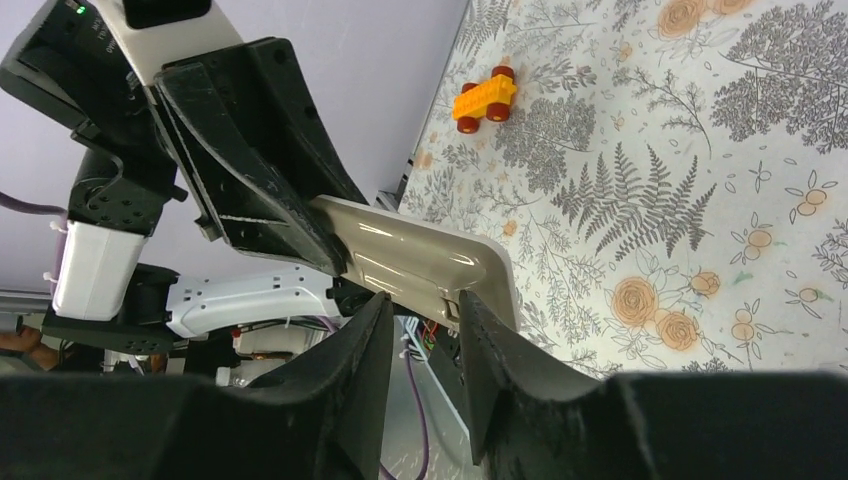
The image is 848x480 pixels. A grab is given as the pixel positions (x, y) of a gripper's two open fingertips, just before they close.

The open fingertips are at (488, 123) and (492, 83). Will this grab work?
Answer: Yes

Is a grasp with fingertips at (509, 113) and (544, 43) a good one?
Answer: No

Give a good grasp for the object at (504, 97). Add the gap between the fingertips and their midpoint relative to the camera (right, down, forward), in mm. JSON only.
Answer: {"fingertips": [[482, 128], [508, 60]], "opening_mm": 87, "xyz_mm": [84, -188, 545]}

